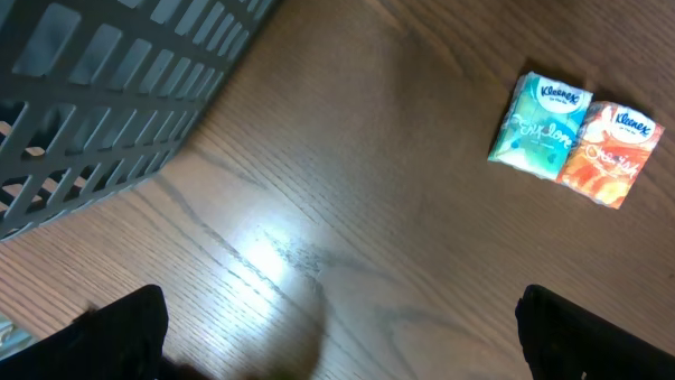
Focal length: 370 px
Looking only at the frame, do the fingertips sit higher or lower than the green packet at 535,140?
lower
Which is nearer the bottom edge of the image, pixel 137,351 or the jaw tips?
pixel 137,351
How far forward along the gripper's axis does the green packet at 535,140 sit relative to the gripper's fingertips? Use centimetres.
19.8
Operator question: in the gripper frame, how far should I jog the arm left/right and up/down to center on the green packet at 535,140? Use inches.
right 6.1 / down 1.0
